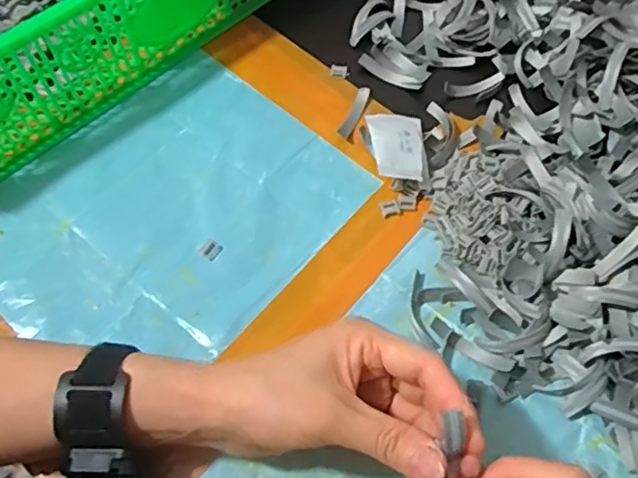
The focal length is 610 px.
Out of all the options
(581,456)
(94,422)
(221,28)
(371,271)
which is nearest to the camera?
(94,422)

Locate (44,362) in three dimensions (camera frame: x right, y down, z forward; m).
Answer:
(-0.145, 0.065, 0.324)

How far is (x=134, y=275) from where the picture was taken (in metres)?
0.409

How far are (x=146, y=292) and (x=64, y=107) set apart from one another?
167 millimetres

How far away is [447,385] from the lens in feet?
0.932

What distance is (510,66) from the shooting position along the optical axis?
489mm

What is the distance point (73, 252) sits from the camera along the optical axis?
0.417 m

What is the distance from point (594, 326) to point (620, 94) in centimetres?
19.7

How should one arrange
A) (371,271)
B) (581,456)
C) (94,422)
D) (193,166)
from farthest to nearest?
(193,166) > (371,271) > (581,456) > (94,422)

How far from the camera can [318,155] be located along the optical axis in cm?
46.0

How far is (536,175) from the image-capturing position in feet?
1.376

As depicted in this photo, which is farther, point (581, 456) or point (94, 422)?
point (581, 456)

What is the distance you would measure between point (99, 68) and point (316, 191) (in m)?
0.191

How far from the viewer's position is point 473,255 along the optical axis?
1.335ft

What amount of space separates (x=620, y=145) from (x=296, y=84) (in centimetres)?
24.7

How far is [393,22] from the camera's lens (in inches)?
20.56

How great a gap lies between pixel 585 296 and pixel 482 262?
0.066 metres

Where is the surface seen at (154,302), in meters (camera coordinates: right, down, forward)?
(-0.107, 0.041, 0.401)

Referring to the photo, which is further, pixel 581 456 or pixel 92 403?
pixel 581 456

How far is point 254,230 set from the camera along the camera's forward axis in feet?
1.396

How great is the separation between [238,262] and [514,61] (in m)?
0.275

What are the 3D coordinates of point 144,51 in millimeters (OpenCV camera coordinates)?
(-137, -148, 483)

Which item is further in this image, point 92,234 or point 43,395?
point 92,234
